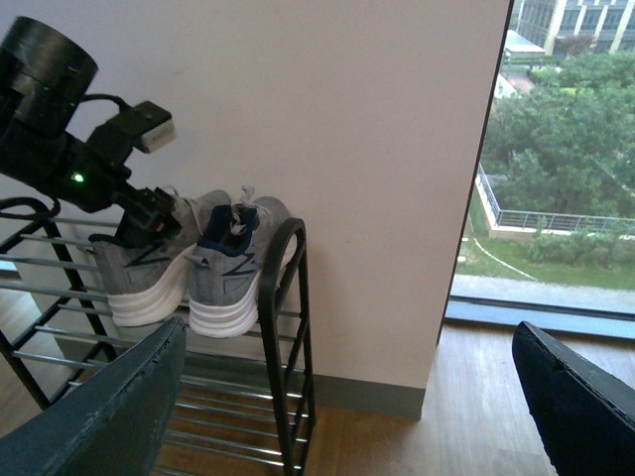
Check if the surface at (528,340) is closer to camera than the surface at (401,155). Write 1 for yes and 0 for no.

1

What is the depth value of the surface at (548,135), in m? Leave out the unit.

0.895

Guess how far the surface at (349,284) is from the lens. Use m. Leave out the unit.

0.704

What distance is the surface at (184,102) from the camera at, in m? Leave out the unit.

0.567

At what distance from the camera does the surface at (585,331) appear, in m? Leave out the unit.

1.155

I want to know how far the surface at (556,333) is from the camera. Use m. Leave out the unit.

1.165

